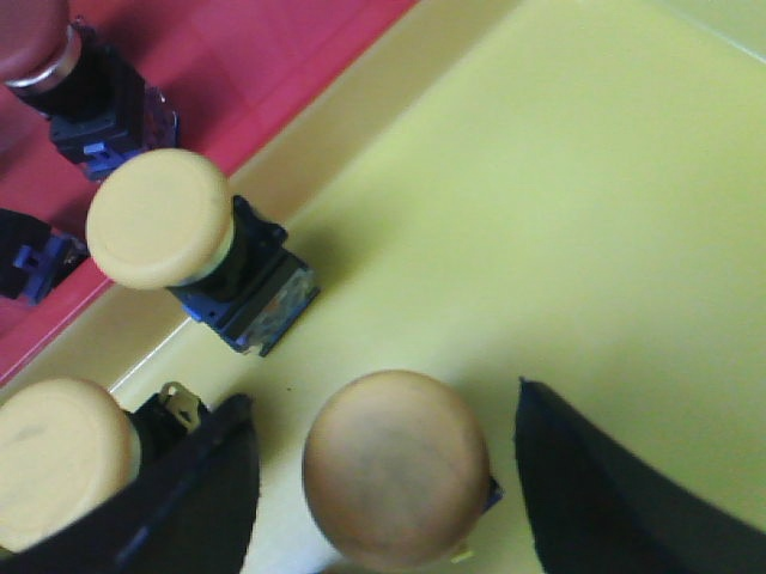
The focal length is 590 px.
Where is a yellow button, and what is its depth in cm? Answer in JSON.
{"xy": [160, 227], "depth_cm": 14.6}
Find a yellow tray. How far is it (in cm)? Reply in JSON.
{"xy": [522, 191], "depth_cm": 21.5}
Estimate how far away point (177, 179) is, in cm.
14.9
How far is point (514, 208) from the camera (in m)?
0.213
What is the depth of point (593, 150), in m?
0.215
